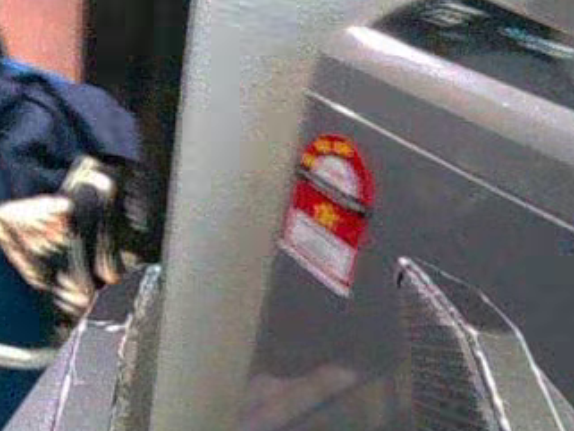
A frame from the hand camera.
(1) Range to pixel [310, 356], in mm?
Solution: 564 mm.
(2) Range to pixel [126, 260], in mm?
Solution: 497 mm.
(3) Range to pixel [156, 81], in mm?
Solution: 608 mm.
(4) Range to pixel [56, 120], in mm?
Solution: 477 mm.
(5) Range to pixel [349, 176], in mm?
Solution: 504 mm.
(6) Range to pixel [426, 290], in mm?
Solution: 101 mm.
